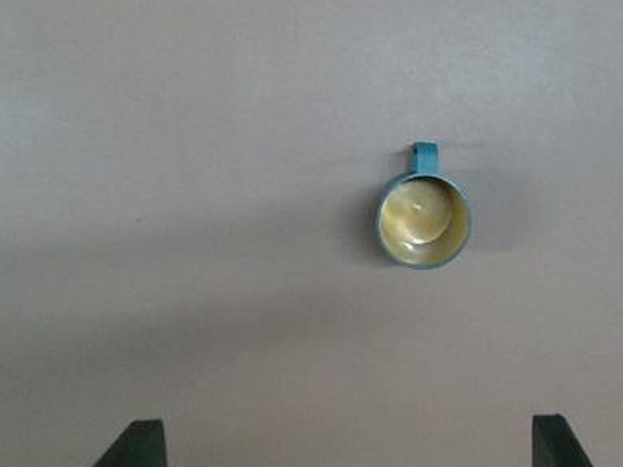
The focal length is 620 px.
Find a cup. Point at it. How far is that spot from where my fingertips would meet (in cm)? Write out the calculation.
Where the fingertips would meet: pixel (353, 426), depth ~ 16.4 cm
Cup: pixel (424, 217), depth ~ 61.1 cm
Ahead = object depth - fingertip depth = 61.1 - 16.4 = 44.7 cm
Right of the fingertips ~ 4.1 cm
Down from the fingertips ~ -4.3 cm
Distance = sqrt(ahead**2 + right**2 + down**2) = sqrt(44.7**2 + 4.1**2 + (-4.3)**2) = 45.1 cm
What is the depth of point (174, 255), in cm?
61.9
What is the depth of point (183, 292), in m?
0.623
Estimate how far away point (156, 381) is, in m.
0.633
